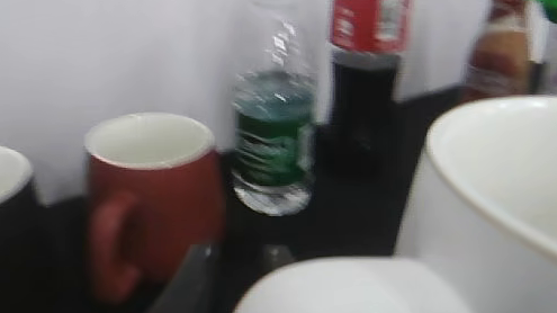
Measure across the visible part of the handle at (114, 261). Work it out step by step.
Physical size: about 5.8 cm
Edges: (111, 195), (116, 303)
Size in the image = sqrt((116 - 111)^2 + (303 - 195)^2) = 108 px
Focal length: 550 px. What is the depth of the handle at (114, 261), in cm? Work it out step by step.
Depth = focal length * physical size / size in the image = 550 * 5.8 / 108 = 29.5 cm
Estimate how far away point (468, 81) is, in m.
0.504
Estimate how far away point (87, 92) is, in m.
0.416
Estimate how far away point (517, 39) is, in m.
0.458
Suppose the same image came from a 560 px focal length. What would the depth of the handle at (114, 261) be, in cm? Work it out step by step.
Depth = focal length * physical size / size in the image = 560 * 5.8 / 108 = 30.1 cm
